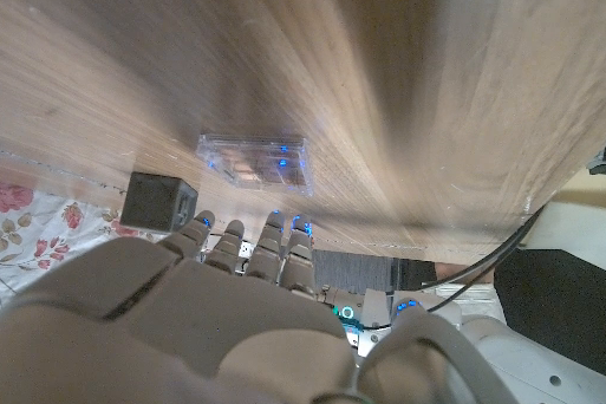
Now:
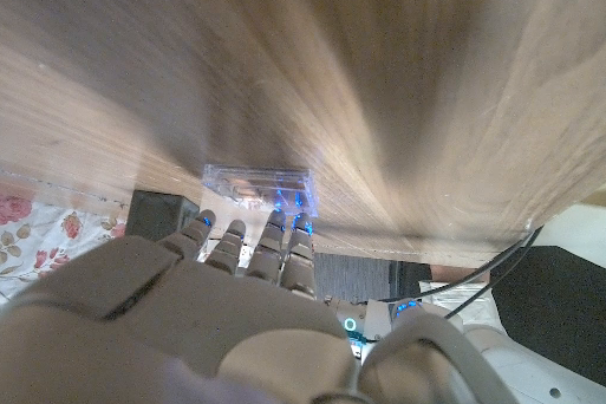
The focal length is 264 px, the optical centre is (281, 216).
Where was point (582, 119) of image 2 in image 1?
[576, 60]
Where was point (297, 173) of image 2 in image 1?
[291, 143]
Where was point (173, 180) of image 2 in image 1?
[170, 157]
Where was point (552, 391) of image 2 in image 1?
[552, 379]
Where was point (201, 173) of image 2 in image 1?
[196, 145]
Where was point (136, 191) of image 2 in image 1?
[134, 174]
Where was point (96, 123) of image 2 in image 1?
[90, 84]
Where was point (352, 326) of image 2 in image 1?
[350, 314]
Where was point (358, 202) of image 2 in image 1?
[355, 181]
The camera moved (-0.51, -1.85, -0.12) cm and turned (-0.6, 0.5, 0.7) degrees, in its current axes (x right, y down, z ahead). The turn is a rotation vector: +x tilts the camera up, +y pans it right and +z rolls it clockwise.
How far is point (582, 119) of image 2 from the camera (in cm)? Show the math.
Match in image 1: (576, 60)
Lens distortion: small, but non-square pixels can throw off triangulation
Estimated depth ≈ 8.4 cm
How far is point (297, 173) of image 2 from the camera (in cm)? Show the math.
Match in image 1: (291, 143)
Lens distortion: small
With the camera's turn undone = (291, 143) rotated by (0.6, -0.5, -0.7) degrees = (288, 140)
Disparity in y = 140 − 173 = -33 px
Pixels from centre = 140 − 216 = -76 px
Depth = (focal length × move down − pixels from centre × move ahead) / disparity = (264 × (-1.85) − (-76) × (-0.12)) / (-33) = (-488.4 − 9.12) / (-33) = -497.52 / (-33) = 15.1 cm
